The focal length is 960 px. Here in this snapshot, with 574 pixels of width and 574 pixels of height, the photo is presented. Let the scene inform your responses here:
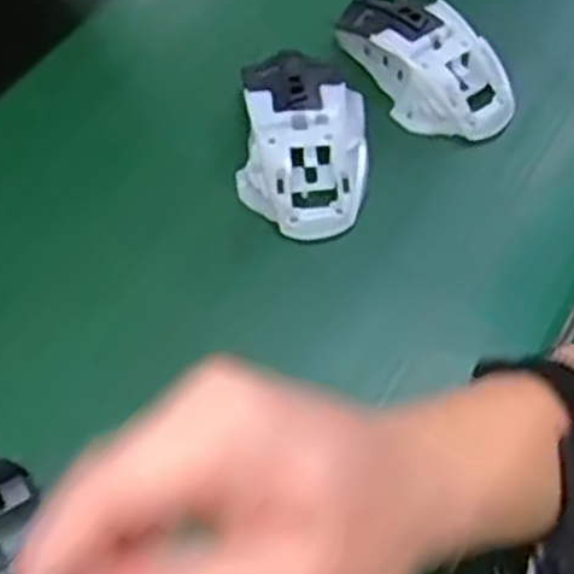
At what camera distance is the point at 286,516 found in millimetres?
274

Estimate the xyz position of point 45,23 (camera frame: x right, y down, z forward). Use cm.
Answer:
(-22.5, -24.6, 89.3)

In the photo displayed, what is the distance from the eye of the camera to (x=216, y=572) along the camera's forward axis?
0.875 ft

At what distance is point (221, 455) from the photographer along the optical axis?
274 millimetres

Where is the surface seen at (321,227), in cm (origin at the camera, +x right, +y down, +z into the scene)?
(1.7, -3.0, 47.3)

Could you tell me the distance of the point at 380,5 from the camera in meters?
0.531

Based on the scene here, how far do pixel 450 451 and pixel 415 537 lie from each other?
0.097 ft

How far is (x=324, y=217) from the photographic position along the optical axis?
47.2 cm

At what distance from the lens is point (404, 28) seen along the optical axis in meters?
0.503

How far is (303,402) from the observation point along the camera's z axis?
0.299 meters

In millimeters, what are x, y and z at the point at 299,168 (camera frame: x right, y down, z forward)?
(6, -60, 477)

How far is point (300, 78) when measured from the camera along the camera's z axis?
488 mm

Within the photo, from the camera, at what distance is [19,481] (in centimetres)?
40.4

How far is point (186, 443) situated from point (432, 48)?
0.298 m
